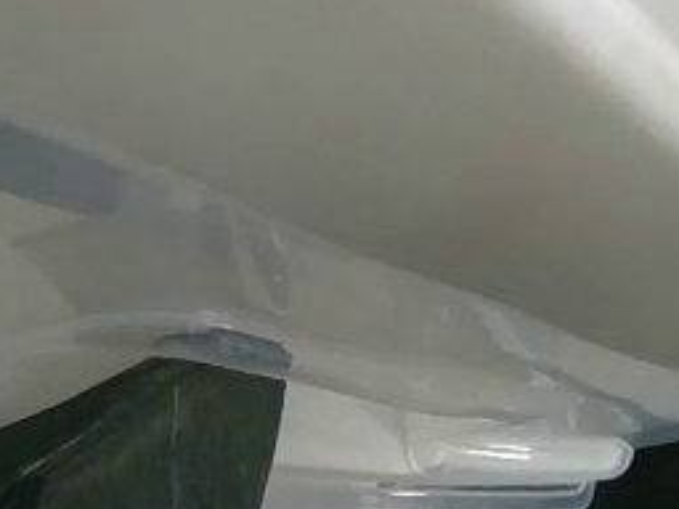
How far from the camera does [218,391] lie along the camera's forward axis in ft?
0.446

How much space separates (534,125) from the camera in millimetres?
91

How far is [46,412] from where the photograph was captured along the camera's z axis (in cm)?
11.9

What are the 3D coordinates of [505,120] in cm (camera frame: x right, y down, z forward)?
(1.3, -1.1, 9.1)

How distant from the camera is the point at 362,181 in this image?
3.91 inches

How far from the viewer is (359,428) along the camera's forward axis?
16.6cm

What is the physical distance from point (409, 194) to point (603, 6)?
0.085 feet

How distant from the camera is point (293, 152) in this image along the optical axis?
0.313 ft

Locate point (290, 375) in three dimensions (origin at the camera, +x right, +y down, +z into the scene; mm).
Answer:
(-5, 15, 152)

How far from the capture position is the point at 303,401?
15.8 centimetres

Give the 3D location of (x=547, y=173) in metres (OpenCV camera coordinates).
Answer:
(0.018, -0.007, 0.097)

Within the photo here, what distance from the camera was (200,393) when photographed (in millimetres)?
130

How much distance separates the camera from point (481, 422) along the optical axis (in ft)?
0.596
